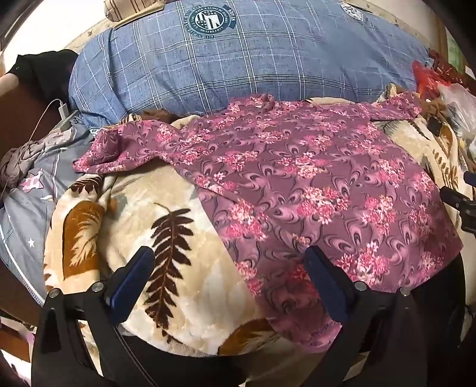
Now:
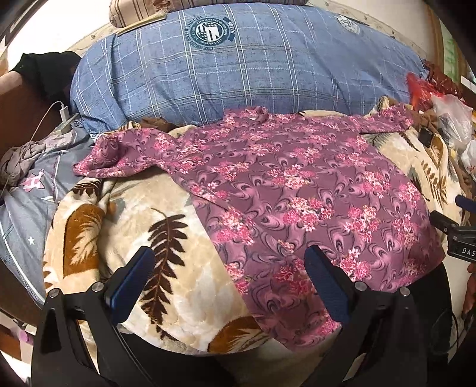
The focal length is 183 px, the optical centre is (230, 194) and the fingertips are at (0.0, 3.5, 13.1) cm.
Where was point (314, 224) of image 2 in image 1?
[330, 216]
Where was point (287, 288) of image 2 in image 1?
[303, 288]
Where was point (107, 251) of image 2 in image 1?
[108, 251]
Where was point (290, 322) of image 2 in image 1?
[306, 323]
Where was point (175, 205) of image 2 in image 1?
[179, 199]
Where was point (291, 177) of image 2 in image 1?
[304, 166]
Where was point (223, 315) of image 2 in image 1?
[234, 318]
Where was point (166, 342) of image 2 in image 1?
[173, 346]
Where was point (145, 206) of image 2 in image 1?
[148, 201]
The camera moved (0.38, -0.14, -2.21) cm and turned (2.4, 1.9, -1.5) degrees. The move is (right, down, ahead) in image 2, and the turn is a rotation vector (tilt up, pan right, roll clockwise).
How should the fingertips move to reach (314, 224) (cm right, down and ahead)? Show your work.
Match in image 1: (330, 216)
Lens distortion: too large to triangulate
Depth by eye ≈ 22.5 cm
Right of the camera ≈ 11.2 cm
Down from the camera ≈ 4.0 cm
Offset = (right, down, depth) - fingertips = (11.2, 4.0, 22.5) - (0.0, 3.5, 13.1) = (11.2, 0.5, 9.4) cm
Between the fingers? no
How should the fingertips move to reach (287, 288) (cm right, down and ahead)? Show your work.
Match in image 1: (303, 288)
Lens distortion: too large to triangulate
Depth by eye ≈ 18.3 cm
Right of the camera ≈ 6.5 cm
Down from the camera ≈ 10.8 cm
Offset = (right, down, depth) - fingertips = (6.5, 10.8, 18.3) - (0.0, 3.5, 13.1) = (6.5, 7.3, 5.2) cm
Between the fingers? no
